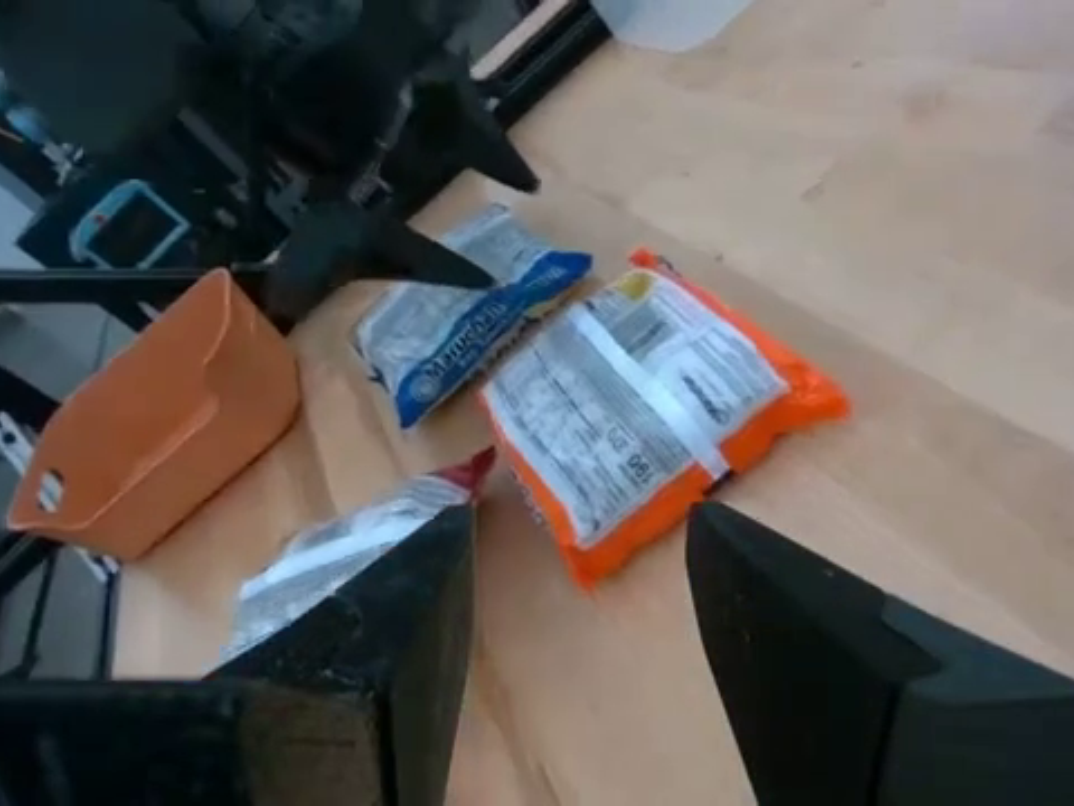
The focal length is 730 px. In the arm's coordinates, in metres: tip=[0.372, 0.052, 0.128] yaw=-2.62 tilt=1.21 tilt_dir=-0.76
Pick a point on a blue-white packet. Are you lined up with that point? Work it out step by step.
Blue-white packet: pixel (432, 332)
Where the gripper would land if it went straight down: (866, 768)
Gap right in the image ≈ -0.137 m
Gap up in the image ≈ 0.229 m
Image right, in the arm's axes = (cos(yaw), sin(yaw)) = (cos(-2.62), sin(-2.62)) = (-0.867, -0.498)
Image up, in the arm's axes = (-sin(yaw), cos(yaw)) = (0.498, -0.867)
Move = gap right × image right + gap up × image up = -0.137 × (-0.867, -0.498) + 0.229 × (0.498, -0.867) = (0.233, -0.130) m
Goal = tip + move = (0.372, 0.052) + (0.233, -0.130) = (0.605, -0.078) m
Distance to move = √(0.233² + (-0.130)²) = 0.267 m
Lined up (within 0.02 m)? 0.267 ≥ 0.02, so no
